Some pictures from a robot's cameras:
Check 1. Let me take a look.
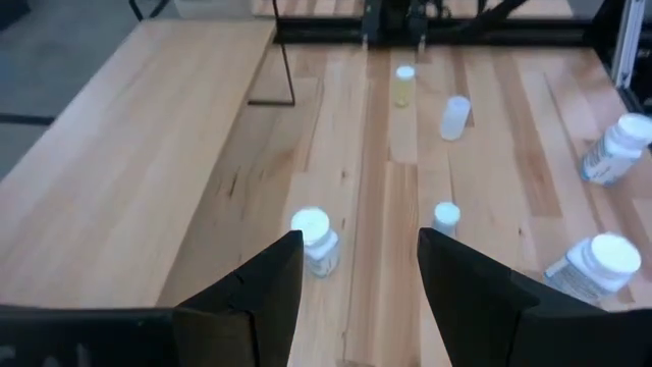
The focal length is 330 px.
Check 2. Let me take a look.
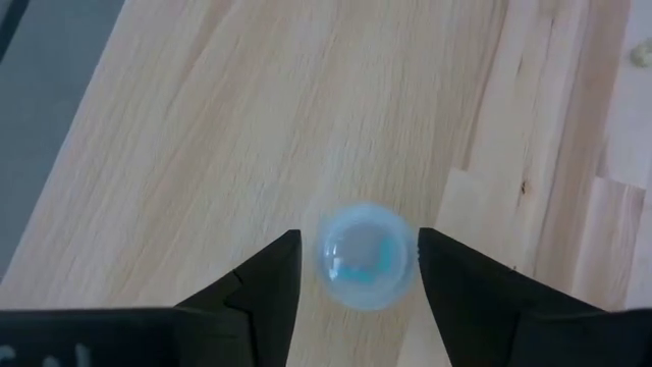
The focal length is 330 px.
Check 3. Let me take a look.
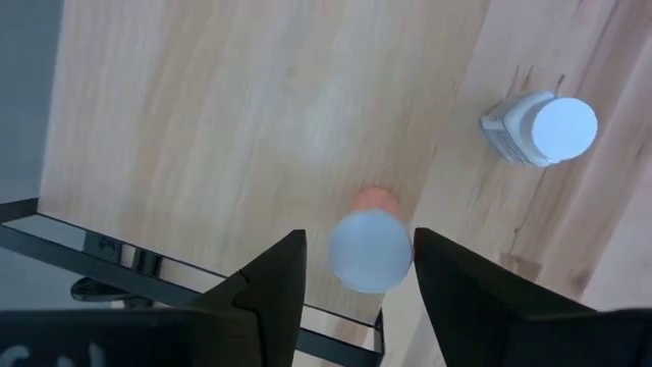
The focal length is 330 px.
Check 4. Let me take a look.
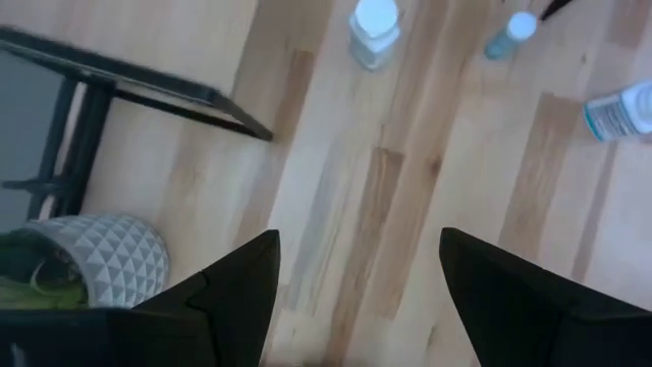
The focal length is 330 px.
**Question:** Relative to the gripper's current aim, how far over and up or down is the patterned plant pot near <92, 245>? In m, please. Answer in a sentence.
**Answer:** To point right at the patterned plant pot near <92, 245>, I need to shift 0.218 m left and 0.090 m down.

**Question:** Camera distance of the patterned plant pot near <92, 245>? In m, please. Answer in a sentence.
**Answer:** The patterned plant pot near <92, 245> appears at a camera distance of 0.286 m.

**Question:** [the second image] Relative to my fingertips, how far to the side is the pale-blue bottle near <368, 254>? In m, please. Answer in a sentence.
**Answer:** The off-center distance of the pale-blue bottle near <368, 254> from the gripper centerline is 0.008 m right.

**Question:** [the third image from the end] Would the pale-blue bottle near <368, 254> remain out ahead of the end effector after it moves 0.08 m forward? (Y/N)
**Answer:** N

